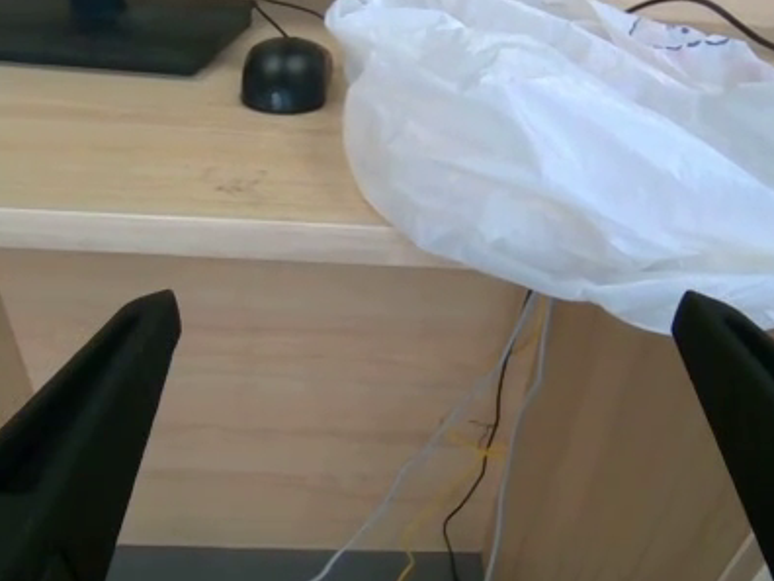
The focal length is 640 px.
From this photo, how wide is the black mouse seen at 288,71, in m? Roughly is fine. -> 0.05 m
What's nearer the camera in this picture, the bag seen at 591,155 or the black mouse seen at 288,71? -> the bag
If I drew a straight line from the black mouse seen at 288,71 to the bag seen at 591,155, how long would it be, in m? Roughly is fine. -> 0.22 m
